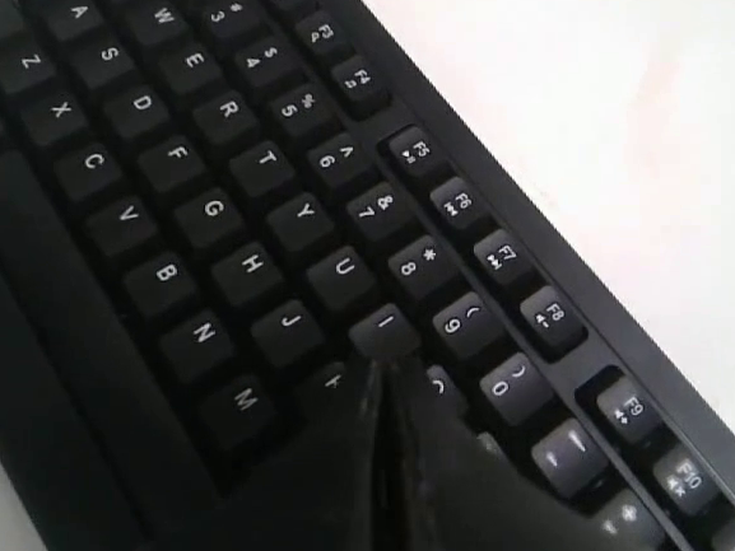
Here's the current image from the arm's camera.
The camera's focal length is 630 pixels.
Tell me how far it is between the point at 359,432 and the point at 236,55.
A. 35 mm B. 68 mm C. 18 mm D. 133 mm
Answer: D
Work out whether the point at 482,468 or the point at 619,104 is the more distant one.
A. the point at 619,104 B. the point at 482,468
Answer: A
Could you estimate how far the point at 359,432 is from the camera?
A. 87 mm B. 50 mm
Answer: A
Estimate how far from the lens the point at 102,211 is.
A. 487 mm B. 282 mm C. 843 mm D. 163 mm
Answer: D
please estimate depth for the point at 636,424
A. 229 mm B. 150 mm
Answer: B
